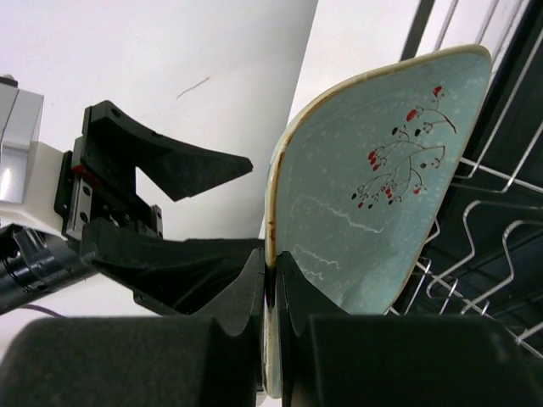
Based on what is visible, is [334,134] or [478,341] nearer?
[478,341]

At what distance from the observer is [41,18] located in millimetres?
501

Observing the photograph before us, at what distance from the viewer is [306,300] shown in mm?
88

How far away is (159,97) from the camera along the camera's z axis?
62.5 centimetres

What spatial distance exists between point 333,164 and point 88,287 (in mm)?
744

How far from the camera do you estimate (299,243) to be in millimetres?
172

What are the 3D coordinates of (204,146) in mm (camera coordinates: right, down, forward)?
(-155, -131, 709)

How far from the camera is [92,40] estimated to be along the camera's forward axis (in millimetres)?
540

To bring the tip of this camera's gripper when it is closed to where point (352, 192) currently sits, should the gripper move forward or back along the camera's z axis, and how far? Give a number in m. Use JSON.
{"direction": "forward", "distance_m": 0.034}

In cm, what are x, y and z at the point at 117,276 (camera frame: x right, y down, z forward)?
(-8.3, 3.6, 17.1)

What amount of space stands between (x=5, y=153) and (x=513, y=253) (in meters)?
0.356

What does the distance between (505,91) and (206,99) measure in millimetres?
525

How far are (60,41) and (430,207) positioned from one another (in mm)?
600

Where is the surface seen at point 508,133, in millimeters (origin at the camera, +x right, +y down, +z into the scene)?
(194, -62, 277)

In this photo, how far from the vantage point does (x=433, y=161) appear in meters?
0.198

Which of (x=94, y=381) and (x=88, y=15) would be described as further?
(x=88, y=15)

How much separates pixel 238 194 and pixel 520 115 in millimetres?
608

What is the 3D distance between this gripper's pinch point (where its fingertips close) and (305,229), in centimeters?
3.0

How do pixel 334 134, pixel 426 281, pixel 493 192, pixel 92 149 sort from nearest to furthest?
pixel 334 134 → pixel 92 149 → pixel 493 192 → pixel 426 281

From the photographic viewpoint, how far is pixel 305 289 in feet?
0.317

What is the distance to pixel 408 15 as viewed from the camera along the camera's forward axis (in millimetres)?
406

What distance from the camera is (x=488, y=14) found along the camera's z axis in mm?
323

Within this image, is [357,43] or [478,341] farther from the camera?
[357,43]

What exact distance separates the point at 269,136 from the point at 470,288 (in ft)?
1.800

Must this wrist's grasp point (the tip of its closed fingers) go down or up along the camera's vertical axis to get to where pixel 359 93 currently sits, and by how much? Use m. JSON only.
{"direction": "up", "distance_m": 0.071}

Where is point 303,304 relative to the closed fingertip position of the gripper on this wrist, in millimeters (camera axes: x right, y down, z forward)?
(9, 3, -64)

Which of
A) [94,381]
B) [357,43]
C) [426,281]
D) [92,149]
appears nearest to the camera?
[94,381]
